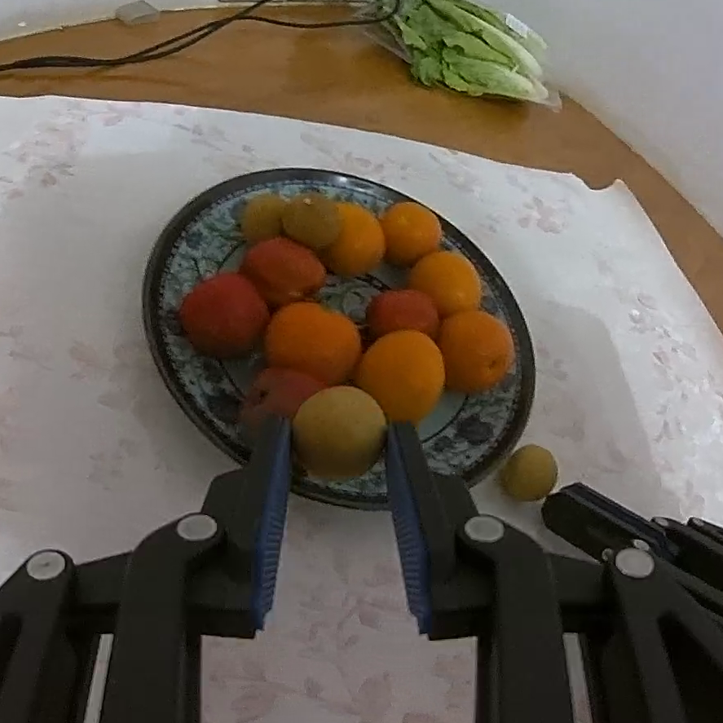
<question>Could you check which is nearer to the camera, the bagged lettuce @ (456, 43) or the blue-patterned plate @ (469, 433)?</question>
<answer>The blue-patterned plate.</answer>
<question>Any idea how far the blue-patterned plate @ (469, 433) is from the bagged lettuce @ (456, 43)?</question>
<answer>40.2 cm.</answer>
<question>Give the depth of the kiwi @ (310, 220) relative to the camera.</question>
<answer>20.4 cm.</answer>
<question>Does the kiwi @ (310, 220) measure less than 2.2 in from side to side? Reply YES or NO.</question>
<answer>YES.</answer>
